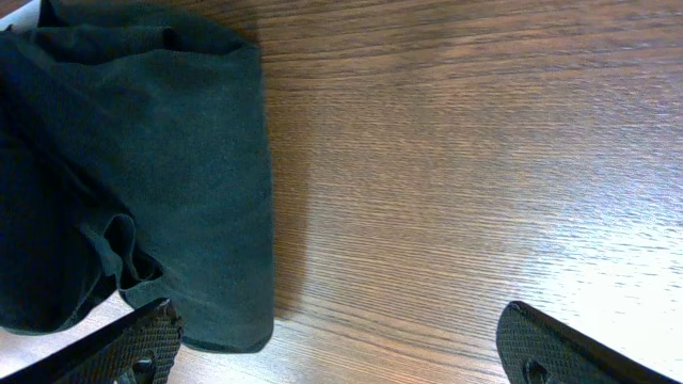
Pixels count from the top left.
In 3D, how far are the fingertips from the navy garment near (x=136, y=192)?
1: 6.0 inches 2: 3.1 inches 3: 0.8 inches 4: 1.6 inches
1
